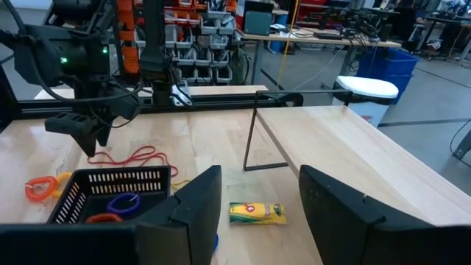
Prompt: Given the black basket seen at (96, 185), is the yellow packet left or right of it in the image?
Response: right

Prompt: relative to the purple coil, is the yellow packet left or right in the picture?
Response: right

Prompt: Is the yellow packet thinner than 60 millimeters across?
Response: Yes.

Prompt: Is the purple coil less broad than 30 millimeters?
Response: No.

